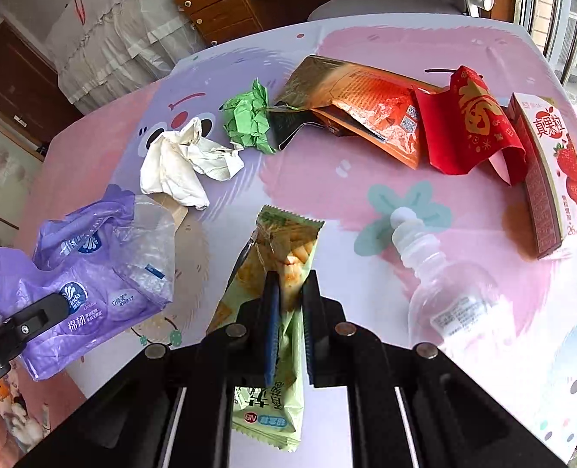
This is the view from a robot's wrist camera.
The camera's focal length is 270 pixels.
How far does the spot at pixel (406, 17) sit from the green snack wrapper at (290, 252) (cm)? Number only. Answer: 39.4
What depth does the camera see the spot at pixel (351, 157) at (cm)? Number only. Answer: 22.0
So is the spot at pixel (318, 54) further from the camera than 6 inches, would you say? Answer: yes
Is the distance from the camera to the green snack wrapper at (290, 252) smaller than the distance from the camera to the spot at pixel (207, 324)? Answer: yes
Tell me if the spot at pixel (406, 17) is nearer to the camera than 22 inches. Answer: yes
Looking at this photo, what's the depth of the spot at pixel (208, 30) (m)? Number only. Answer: 1.091
